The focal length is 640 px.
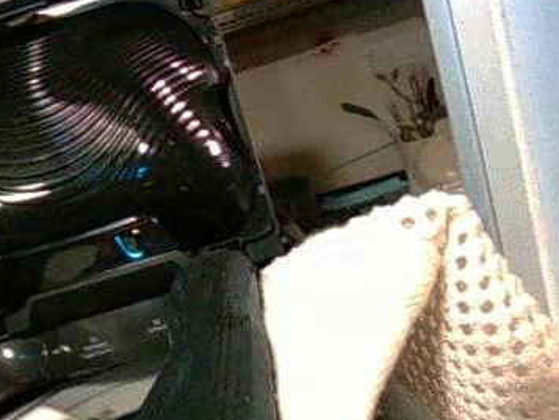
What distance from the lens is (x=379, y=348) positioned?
69mm

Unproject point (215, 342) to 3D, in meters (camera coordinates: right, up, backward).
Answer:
(-0.007, -0.015, -0.069)

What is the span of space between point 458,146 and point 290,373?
1.097ft

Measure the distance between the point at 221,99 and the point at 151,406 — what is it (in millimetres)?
789

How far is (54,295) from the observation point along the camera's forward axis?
0.857 metres

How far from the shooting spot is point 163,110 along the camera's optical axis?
31.08 inches

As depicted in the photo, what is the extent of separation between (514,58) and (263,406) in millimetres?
306

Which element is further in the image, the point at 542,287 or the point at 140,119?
the point at 140,119

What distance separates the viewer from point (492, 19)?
0.326 m

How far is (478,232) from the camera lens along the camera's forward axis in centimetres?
8.4

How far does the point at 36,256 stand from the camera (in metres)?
0.824

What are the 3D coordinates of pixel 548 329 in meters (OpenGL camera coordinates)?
(0.036, -0.016, -0.089)

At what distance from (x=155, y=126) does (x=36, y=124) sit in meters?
0.152

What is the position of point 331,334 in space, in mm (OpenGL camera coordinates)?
(6, -14, -72)

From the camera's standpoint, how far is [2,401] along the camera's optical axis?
845mm

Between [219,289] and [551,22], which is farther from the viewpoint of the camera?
[551,22]

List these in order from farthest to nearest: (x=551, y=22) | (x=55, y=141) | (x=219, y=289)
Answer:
(x=55, y=141)
(x=551, y=22)
(x=219, y=289)

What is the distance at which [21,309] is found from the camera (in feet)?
2.827

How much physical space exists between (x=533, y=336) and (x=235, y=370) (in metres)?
0.044

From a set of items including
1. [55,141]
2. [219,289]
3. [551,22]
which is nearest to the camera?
[219,289]

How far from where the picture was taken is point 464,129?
36.6 cm

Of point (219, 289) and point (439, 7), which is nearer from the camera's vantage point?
point (219, 289)
